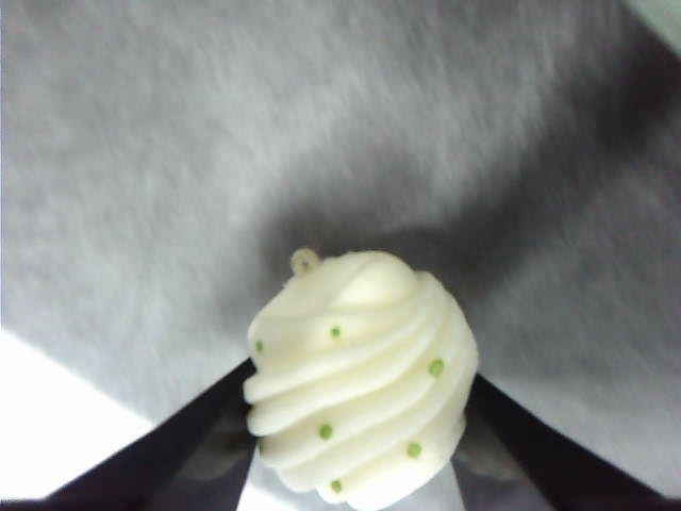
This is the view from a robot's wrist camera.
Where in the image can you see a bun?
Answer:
(362,367)
